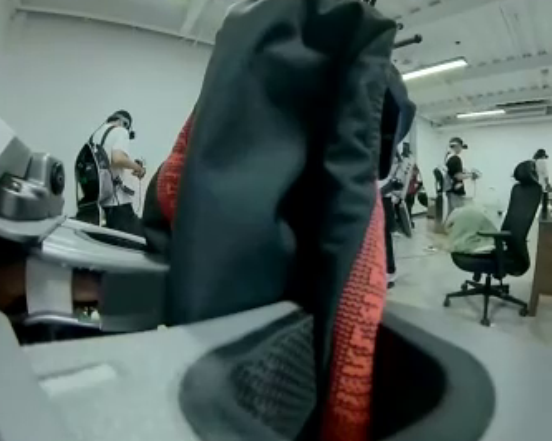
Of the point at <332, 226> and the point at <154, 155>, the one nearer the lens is the point at <332, 226>.
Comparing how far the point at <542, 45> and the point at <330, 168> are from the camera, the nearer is the point at <330, 168>.
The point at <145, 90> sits 2.57 meters from the camera.
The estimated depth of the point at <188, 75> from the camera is 2.77 meters.
